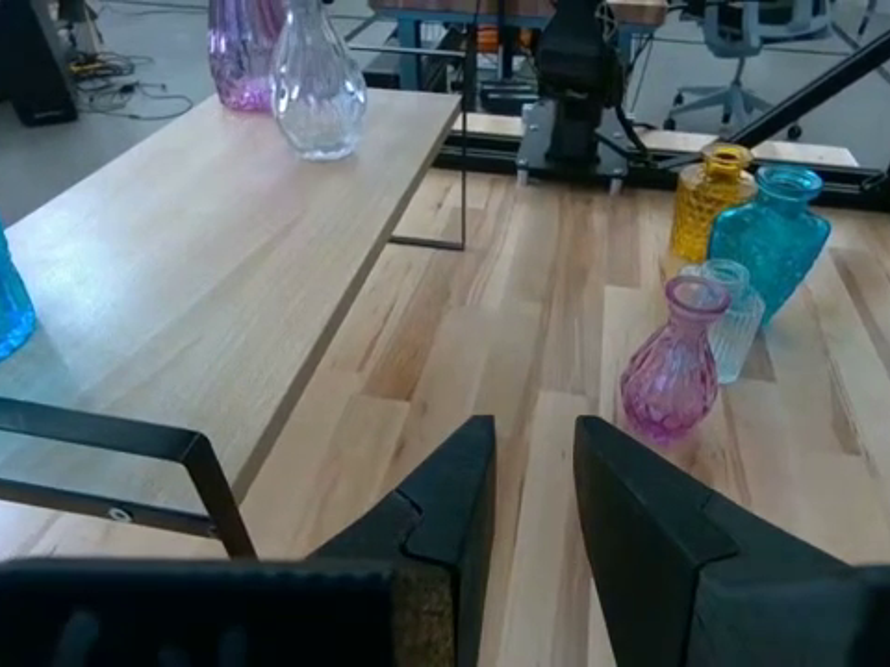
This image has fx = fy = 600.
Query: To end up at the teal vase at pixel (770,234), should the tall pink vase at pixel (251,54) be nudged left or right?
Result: right
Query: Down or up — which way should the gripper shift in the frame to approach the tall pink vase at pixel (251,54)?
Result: up
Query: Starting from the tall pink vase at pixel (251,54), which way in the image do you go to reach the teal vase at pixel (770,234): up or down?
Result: down
